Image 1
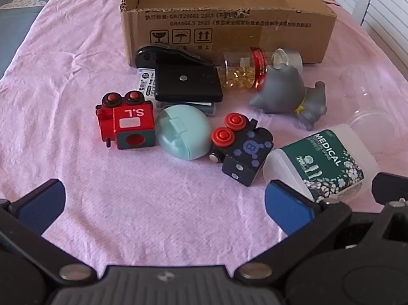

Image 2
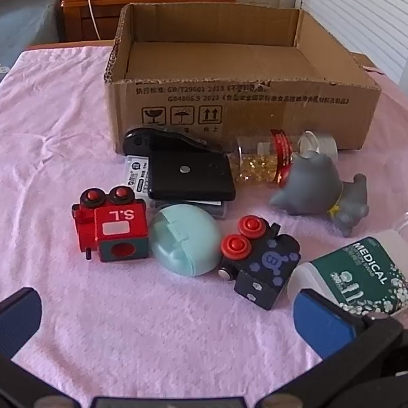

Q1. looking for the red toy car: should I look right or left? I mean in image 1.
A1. left

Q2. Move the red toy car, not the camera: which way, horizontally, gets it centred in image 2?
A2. right

